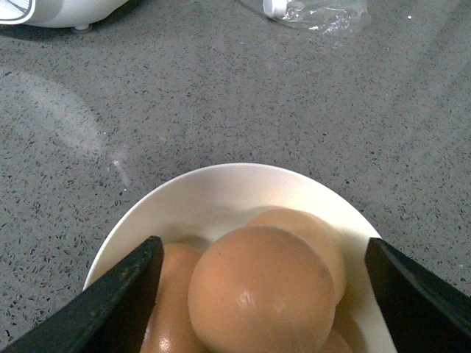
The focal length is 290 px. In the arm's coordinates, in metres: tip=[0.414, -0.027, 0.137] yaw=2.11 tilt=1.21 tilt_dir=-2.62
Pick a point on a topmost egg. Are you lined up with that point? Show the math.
Topmost egg: at (261, 301)
Where the gripper would land if it went straight down: (259, 245)
Error right in the image ≈ -0.003 m
Error up in the image ≈ -0.024 m
Image right, in the arm's axes = (cos(yaw), sin(yaw)) = (cos(2.11), sin(2.11)) = (-0.513, 0.858)
Image up, in the arm's axes = (-sin(yaw), cos(yaw)) = (-0.858, -0.513)
Move = error right · image right + error up · image up = -0.003 · (-0.513, 0.858) + (-0.024) · (-0.858, -0.513) = (0.022, 0.010) m
Target = tip + move = (0.414, -0.027) + (0.022, 0.010) = (0.436, -0.017) m
Length of the move = √(0.022² + 0.010²) = 0.024 m
Lined up (within 0.02 m)? 0.024 ≥ 0.02, so no
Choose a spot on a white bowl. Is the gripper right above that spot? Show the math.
White bowl: at (221, 176)
Where the gripper would land if it went straight down: (259, 245)
Error right in the image ≈ -0.015 m
Error up in the image ≈ 0.039 m
Image right, in the arm's axes = (cos(yaw), sin(yaw)) = (cos(2.11), sin(2.11)) = (-0.513, 0.858)
Image up, in the arm's axes = (-sin(yaw), cos(yaw)) = (-0.858, -0.513)
Move = error right · image right + error up · image up = -0.015 · (-0.513, 0.858) + 0.039 · (-0.858, -0.513) = (-0.026, -0.033) m
Target = tip + move = (0.414, -0.027) + (-0.026, -0.033) = (0.388, -0.060) m
Length of the move = √((-0.026)² + (-0.033)²) = 0.042 m
Lined up (within 0.02 m)? 0.042 ≥ 0.02, so no
